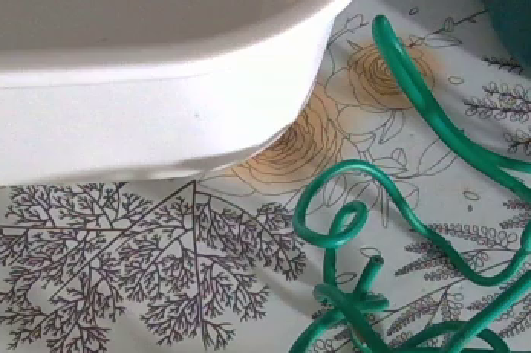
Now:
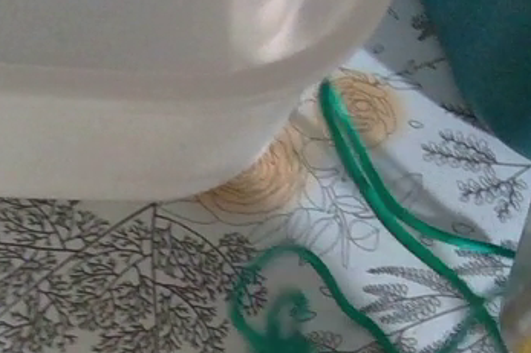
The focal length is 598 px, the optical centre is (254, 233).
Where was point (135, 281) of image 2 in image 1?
[178, 254]
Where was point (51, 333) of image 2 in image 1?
[103, 306]
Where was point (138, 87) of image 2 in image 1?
[133, 57]
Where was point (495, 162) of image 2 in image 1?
out of view
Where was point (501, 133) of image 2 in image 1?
out of view
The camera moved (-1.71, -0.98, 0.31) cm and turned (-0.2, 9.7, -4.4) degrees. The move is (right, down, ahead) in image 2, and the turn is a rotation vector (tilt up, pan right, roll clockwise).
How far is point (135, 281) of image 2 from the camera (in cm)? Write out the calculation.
Match in image 1: (178, 254)
Lens distortion: small
With the camera's turn undone = (178, 254) rotated by (0.2, -9.7, 4.4) degrees = (71, 243)
Shift in x = 71 − 135 = -64 px
Pixels from centre = 71 − 254 = -183 px
Depth = (focal length × move right − pixels from centre × move ahead) / shift = (598 × (-1.71) − (-183) × 0.31) / (-64) = (-1022.58 − (-56.73)) / (-64) = -965.85 / (-64) = 15.1 cm
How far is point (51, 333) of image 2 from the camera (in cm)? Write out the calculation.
Match in image 1: (103, 306)
Lens distortion: small
With the camera's turn undone = (103, 306) rotated by (0.2, -9.7, 4.4) degrees = (-16, 292)
Shift in x = -16 − 51 = -67 px
Pixels from centre = -16 − 254 = -270 px
Depth = (focal length × move right − pixels from centre × move ahead) / shift = (598 × (-1.71) − (-270) × 0.31) / (-67) = (-1022.58 − (-83.7)) / (-67) = -938.88 / (-67) = 14.0 cm
